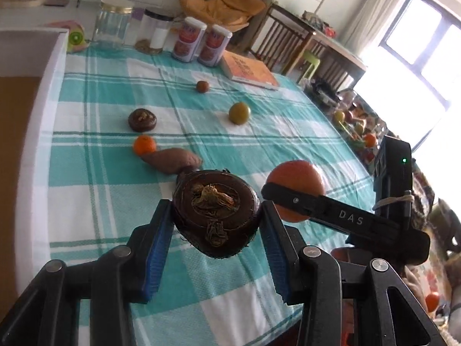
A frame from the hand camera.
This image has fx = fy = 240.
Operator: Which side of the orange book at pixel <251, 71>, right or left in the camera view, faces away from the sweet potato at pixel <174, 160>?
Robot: right
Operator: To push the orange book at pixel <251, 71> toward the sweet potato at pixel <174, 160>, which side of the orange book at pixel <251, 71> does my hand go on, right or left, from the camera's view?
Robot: right
